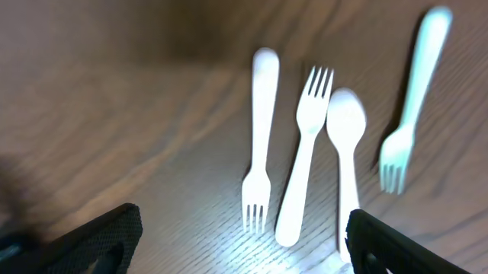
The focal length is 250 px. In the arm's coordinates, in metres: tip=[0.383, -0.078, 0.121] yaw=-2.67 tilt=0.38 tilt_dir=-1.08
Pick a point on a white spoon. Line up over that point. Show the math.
White spoon: at (346, 115)
Spot straight below the gripper: (243, 166)
Offset right in the picture: about 0.093 m
Offset up in the picture: about 0.047 m
Picture right, in the arm's axes = (cos(yaw), sin(yaw)) = (cos(-2.67), sin(-2.67)) = (-0.891, -0.454)
Picture up, in the arm's axes = (-sin(yaw), cos(yaw)) = (0.454, -0.891)
Move = offset right * picture right + offset up * picture up = 0.093 * (-0.891, -0.454) + 0.047 * (0.454, -0.891) = (-0.062, -0.084) m
Target = tip + move = (0.383, -0.078) + (-0.062, -0.084) = (0.321, -0.162) m
Length of the move = sqrt((-0.062)^2 + (-0.084)^2) = 0.104 m
Lined up before the move (within 0.02 m)? 0.104 >= 0.02, so no
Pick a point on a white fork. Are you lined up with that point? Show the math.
White fork: at (314, 99)
Spot straight below the gripper: (243, 166)
Offset right in the picture: about 0.064 m
Offset up in the picture: about 0.062 m
Picture right, in the arm's axes = (cos(yaw), sin(yaw)) = (cos(-2.67), sin(-2.67)) = (-0.891, -0.454)
Picture up, in the arm's axes = (-sin(yaw), cos(yaw)) = (0.454, -0.891)
Move = offset right * picture right + offset up * picture up = 0.064 * (-0.891, -0.454) + 0.062 * (0.454, -0.891) = (-0.029, -0.084) m
Target = tip + move = (0.383, -0.078) + (-0.029, -0.084) = (0.354, -0.162) m
Length of the move = sqrt((-0.029)^2 + (-0.084)^2) = 0.089 m
Lined up (within 0.02 m)? 0.089 >= 0.02, so no
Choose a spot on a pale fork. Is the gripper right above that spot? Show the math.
Pale fork: at (397, 147)
Spot straight below the gripper: (243, 166)
Offset right in the picture: about 0.138 m
Offset up in the picture: about 0.019 m
Picture right, in the arm's axes = (cos(yaw), sin(yaw)) = (cos(-2.67), sin(-2.67)) = (-0.891, -0.454)
Picture up, in the arm's axes = (-sin(yaw), cos(yaw)) = (0.454, -0.891)
Move = offset right * picture right + offset up * picture up = 0.138 * (-0.891, -0.454) + 0.019 * (0.454, -0.891) = (-0.114, -0.080) m
Target = tip + move = (0.383, -0.078) + (-0.114, -0.080) = (0.269, -0.158) m
Length of the move = sqrt((-0.114)^2 + (-0.080)^2) = 0.139 m
Lined up (within 0.02 m)? 0.139 >= 0.02, so no
